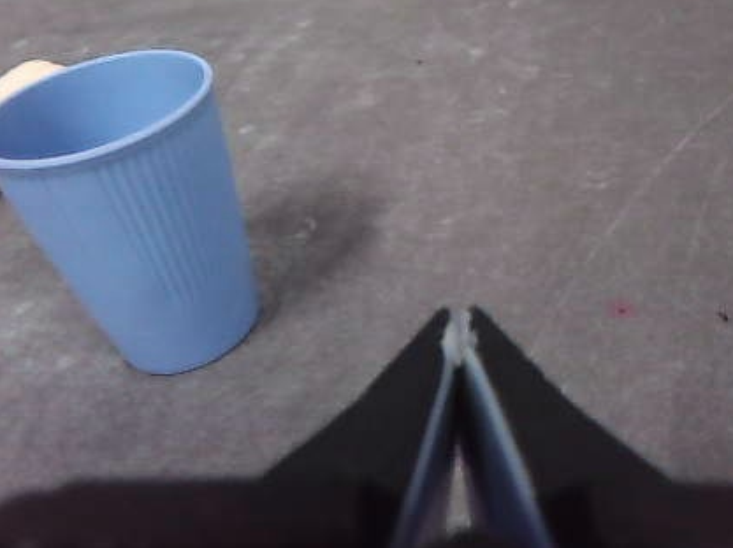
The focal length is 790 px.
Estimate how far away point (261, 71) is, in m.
0.547
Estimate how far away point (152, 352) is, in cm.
30.1
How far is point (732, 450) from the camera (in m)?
0.244
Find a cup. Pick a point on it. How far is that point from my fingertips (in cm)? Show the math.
Where the fingertips would meet: at (459, 327), depth ≈ 13.4 cm
Cup: at (122, 204), depth ≈ 26.0 cm
Ahead = object depth - fingertip depth = 26.0 - 13.4 = 12.6 cm
Right of the fingertips ≈ -11.0 cm
Down from the fingertips ≈ -1.6 cm
Distance = √(ahead² + right² + down²) = √(12.6² + (-11.0)² + (-1.6)²) = 16.8 cm
